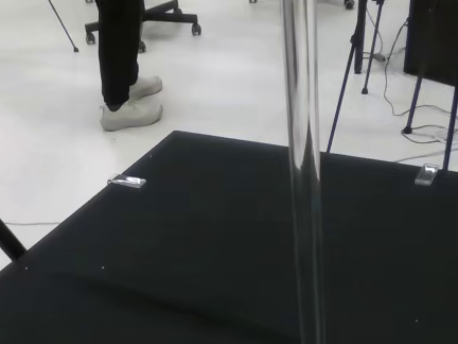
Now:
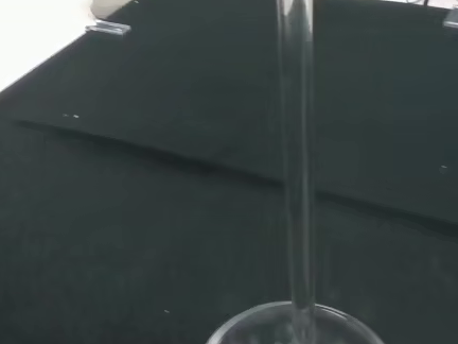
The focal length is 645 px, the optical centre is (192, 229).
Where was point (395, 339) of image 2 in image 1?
out of view
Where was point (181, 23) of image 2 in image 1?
[191, 178]
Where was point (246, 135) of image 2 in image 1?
[249, 288]
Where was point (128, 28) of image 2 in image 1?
[145, 181]
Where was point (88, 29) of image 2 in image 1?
[110, 181]
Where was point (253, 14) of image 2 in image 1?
[252, 170]
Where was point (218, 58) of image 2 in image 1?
[223, 213]
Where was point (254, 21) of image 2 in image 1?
[253, 177]
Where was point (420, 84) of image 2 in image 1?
[395, 241]
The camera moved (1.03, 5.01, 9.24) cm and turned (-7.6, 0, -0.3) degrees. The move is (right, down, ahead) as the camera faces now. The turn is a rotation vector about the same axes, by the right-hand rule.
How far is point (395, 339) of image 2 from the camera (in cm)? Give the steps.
Same point in image 1: out of view, so can't triangulate
Depth by eye ≈ 35.6 cm
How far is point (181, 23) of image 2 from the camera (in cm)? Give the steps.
Same point in image 1: (191, 178)
Lens distortion: small
Without the rotation = (191, 178) rotated by (7.6, 0, 0.3) degrees = (191, 90)
Shift in y = 90 − 23 = 67 px
Pixels from centre = 90 − 229 = -139 px
Depth = (focal length × move down − pixels from centre × move ahead) / shift = (645 × 5.01 − (-139) × 9.24) / 67 = (3231.45 − (-1284.36)) / 67 = 4515.81 / 67 = 67.4 cm
